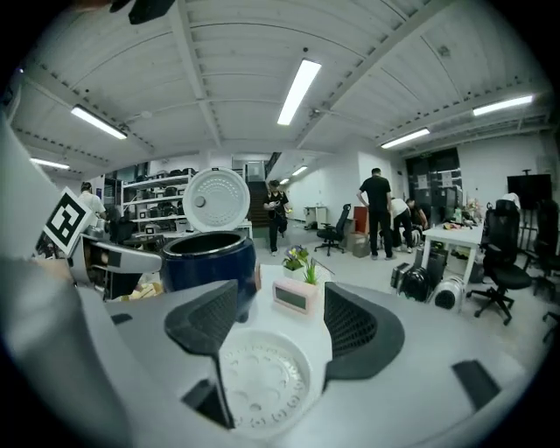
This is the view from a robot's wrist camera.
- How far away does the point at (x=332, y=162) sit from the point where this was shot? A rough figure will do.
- 12 feet
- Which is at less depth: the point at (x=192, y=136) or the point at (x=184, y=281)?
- the point at (x=184, y=281)
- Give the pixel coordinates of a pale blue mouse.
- This image doesn't seem to have a pale blue mouse in it.
